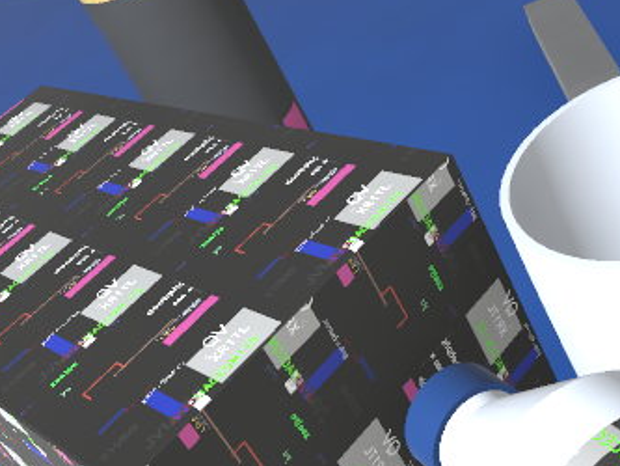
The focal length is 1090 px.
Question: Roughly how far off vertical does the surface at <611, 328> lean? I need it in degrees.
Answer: 1°

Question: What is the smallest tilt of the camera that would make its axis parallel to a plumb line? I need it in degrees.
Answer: 59°

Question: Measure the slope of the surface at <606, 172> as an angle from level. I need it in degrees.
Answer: 90°

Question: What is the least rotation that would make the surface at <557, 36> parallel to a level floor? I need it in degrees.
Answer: 0°

